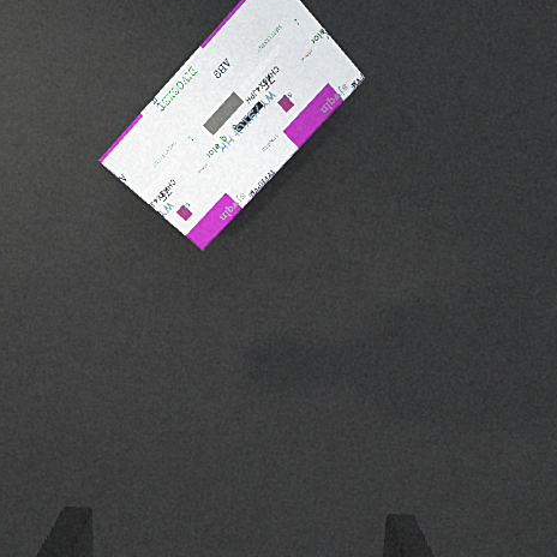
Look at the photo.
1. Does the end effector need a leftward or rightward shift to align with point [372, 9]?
right
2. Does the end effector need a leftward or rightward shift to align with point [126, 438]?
left
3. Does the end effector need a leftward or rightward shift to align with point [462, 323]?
right
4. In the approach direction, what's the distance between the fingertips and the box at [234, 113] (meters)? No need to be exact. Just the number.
0.08
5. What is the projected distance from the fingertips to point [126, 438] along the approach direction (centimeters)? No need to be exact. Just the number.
12
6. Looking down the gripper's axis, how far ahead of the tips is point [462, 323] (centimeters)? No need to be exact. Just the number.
15
